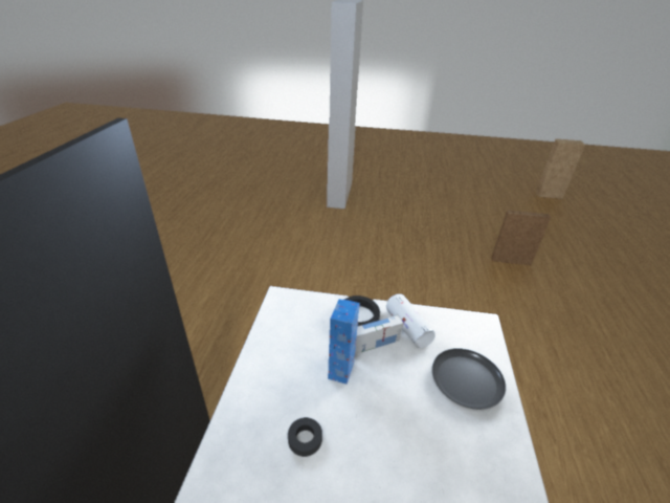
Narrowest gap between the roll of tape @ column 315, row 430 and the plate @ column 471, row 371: 246 millimeters
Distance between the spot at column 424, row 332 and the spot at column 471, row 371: 124 millimeters
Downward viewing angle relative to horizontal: 35°
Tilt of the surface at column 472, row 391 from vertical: 90°
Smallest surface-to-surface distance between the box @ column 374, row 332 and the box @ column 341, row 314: 16 millimeters
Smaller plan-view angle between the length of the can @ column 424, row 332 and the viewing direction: 27°
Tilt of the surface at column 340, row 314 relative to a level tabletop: 2°
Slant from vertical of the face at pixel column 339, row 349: 0°
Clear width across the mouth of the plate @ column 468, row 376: 144 millimeters
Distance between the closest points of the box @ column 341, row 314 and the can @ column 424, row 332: 138 millimeters
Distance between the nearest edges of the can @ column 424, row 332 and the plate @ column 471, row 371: 32 millimeters
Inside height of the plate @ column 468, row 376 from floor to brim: 12 millimeters
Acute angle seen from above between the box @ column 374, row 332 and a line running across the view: 22°
